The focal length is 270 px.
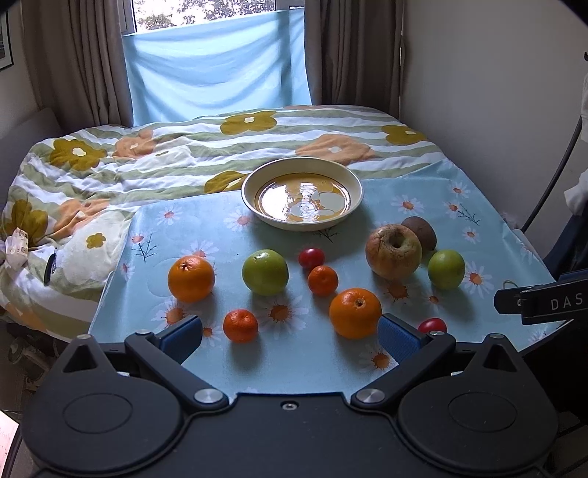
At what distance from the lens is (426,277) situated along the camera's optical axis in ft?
1.127

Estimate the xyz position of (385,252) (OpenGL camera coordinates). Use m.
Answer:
(0.113, 0.003, -0.308)

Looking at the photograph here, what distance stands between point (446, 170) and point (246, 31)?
141.7cm

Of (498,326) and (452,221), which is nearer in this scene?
(498,326)

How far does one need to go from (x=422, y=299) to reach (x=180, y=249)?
35.3cm

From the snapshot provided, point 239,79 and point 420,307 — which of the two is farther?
point 239,79

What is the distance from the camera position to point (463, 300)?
0.312 meters

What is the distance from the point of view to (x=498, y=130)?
2.396ft

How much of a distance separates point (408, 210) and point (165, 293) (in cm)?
41.0

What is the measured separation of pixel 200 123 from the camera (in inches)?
45.10

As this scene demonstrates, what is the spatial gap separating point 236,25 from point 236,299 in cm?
161.0

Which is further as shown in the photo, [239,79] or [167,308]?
[239,79]

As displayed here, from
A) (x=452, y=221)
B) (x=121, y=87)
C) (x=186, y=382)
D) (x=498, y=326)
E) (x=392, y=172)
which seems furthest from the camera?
(x=121, y=87)

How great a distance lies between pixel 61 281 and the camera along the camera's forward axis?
589mm

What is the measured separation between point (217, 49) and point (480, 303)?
1.711 m

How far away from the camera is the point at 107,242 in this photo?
676 mm

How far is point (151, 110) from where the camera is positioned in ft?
4.613

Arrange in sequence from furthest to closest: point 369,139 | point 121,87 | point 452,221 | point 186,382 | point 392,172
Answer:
1. point 121,87
2. point 369,139
3. point 392,172
4. point 452,221
5. point 186,382

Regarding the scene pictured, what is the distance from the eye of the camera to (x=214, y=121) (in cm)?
117.6

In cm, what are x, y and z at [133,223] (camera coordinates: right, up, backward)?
(-28.2, 5.6, -43.5)

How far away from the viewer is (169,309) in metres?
0.325

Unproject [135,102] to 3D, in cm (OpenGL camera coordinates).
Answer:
(-97.3, 96.9, -133.6)

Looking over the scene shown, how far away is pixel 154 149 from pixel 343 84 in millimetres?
1100
